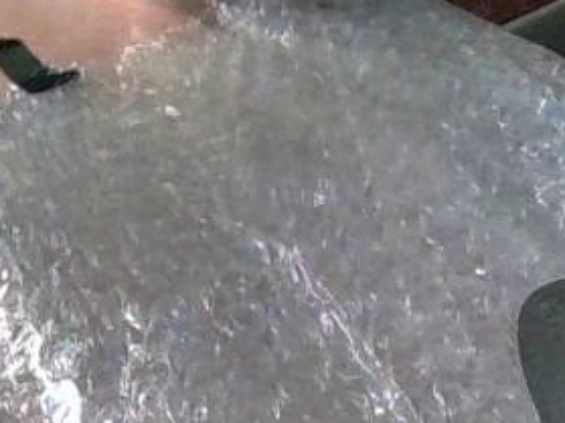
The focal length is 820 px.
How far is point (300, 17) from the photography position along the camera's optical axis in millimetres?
285

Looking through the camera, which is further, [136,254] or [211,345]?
[136,254]

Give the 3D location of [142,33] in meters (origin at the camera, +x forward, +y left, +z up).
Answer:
(0.315, 0.054, 0.068)

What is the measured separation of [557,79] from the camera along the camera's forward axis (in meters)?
0.25

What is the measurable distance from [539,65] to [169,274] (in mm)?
135

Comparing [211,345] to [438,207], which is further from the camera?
[438,207]

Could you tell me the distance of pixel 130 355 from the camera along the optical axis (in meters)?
0.17

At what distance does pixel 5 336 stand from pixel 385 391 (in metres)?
0.09

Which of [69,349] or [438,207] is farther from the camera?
[438,207]

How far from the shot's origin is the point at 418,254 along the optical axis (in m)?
0.19

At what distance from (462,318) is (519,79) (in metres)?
0.10

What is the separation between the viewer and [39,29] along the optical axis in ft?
1.04

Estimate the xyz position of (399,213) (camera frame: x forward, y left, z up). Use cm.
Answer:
(20.3, -2.9, -0.1)

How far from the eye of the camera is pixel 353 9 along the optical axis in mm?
287

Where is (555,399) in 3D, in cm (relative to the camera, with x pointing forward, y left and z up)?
(9.3, -3.1, -2.1)

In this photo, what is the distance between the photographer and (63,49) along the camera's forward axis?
305mm

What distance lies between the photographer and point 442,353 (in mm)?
168

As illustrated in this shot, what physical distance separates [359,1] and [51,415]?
0.603ft

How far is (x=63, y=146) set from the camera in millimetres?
233

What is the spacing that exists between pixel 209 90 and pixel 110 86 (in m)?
0.03

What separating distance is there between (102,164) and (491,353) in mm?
118
